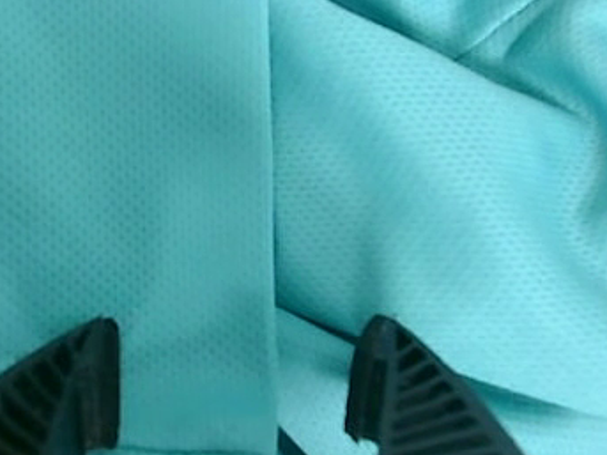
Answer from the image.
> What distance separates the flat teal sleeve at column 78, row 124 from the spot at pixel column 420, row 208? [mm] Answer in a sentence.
The flat teal sleeve at column 78, row 124 and the spot at pixel column 420, row 208 sit about 58 mm from each other.
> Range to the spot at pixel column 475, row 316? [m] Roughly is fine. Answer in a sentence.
Measured from the camera, the spot at pixel column 475, row 316 is 0.13 m away.
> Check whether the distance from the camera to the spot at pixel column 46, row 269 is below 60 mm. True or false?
false
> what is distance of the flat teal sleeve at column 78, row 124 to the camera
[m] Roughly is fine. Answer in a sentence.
Measured from the camera, the flat teal sleeve at column 78, row 124 is 0.12 m away.
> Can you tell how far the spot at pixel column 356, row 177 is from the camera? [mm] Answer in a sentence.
The estimated depth of the spot at pixel column 356, row 177 from the camera is 137 mm.
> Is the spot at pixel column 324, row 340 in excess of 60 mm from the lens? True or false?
true
